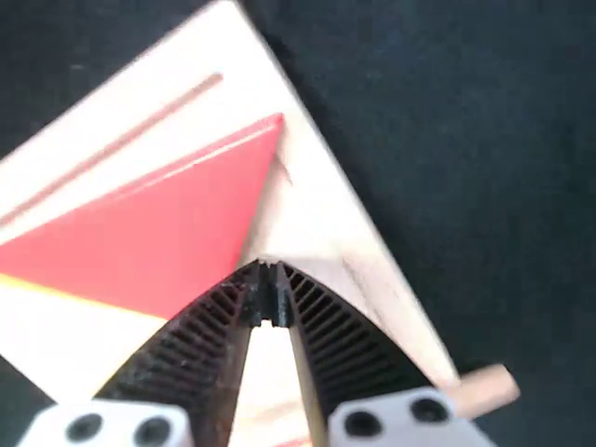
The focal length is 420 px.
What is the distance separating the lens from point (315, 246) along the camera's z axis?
0.13 meters

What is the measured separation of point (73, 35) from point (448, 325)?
0.13 metres

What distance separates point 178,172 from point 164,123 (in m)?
0.01

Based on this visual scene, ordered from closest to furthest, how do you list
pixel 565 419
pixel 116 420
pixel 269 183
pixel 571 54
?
pixel 116 420 < pixel 571 54 < pixel 269 183 < pixel 565 419

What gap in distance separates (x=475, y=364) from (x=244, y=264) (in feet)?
0.26

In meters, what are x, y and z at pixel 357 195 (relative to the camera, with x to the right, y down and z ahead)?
(0.013, -0.008, 0.112)

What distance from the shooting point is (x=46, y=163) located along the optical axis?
0.363 feet

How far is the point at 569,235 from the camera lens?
114 mm

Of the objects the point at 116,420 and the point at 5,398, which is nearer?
the point at 116,420

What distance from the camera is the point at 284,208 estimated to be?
0.12m

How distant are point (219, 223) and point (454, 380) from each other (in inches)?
3.58

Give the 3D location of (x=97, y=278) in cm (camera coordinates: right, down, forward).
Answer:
(-6.3, 1.6, 12.6)

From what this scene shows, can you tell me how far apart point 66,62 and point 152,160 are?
0.03 meters

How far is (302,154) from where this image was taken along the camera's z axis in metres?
0.11

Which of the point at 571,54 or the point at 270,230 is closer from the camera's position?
the point at 571,54

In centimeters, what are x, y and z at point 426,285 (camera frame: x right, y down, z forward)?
(3.5, 1.8, 12.3)

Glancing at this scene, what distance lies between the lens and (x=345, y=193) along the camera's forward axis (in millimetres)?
113

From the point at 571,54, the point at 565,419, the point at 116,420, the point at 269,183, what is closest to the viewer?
the point at 116,420

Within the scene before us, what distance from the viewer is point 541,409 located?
142 mm

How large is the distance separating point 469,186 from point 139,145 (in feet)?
0.29

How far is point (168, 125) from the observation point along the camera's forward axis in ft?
0.36

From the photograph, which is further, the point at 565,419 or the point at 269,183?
the point at 565,419

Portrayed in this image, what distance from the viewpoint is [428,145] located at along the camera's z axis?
0.10 metres
